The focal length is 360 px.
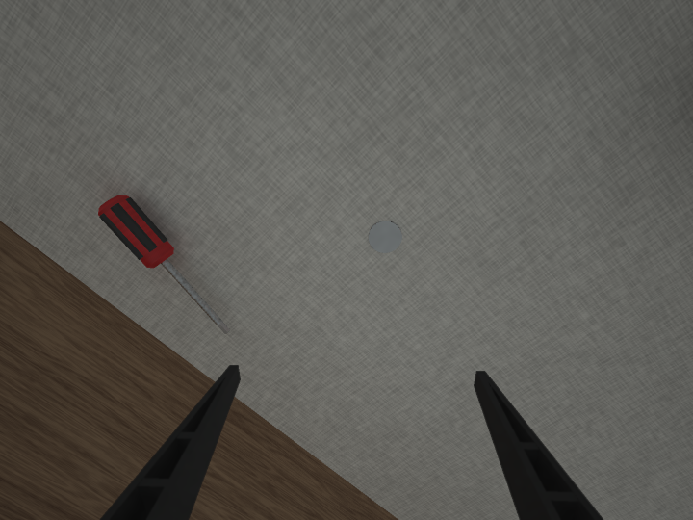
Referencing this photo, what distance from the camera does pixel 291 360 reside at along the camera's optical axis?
30.1 centimetres

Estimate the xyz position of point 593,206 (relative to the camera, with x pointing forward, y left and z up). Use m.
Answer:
(0.242, -0.166, 0.036)

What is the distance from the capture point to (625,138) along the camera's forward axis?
0.23 meters

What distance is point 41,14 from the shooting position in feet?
0.70

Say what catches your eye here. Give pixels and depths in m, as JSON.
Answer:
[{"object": "screwdriver", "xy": [147, 244], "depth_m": 0.242}]

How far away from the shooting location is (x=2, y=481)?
1.331 ft

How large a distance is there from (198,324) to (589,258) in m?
0.30

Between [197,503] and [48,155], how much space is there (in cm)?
53.3

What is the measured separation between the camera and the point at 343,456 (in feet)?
1.12

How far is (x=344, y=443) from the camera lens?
334 mm

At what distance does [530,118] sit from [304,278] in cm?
18.4

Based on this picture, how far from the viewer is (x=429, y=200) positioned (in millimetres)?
245

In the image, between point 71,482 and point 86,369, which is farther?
point 86,369

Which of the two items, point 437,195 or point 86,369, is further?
point 86,369

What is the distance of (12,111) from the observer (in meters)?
0.23

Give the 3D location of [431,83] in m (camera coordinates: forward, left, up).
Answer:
(0.218, -0.052, 0.107)

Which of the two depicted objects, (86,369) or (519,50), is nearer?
(519,50)

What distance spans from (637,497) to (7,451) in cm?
68.4
